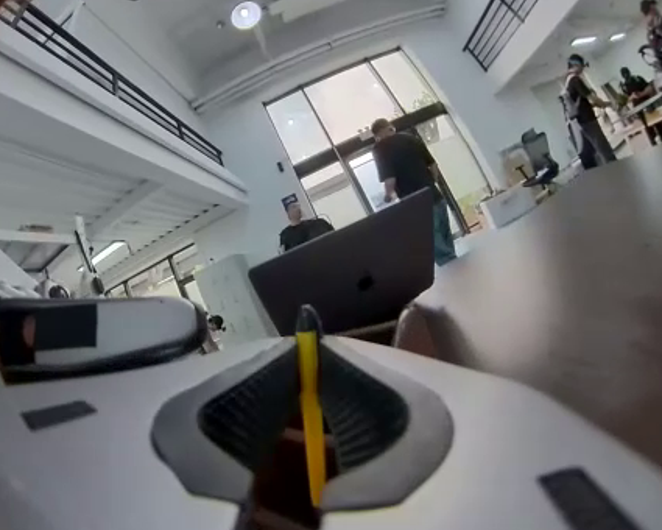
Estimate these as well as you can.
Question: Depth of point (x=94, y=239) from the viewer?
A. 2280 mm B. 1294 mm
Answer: A. 2280 mm

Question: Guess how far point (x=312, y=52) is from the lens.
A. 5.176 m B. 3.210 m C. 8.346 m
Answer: B. 3.210 m

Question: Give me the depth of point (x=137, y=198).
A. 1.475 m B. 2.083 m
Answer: B. 2.083 m

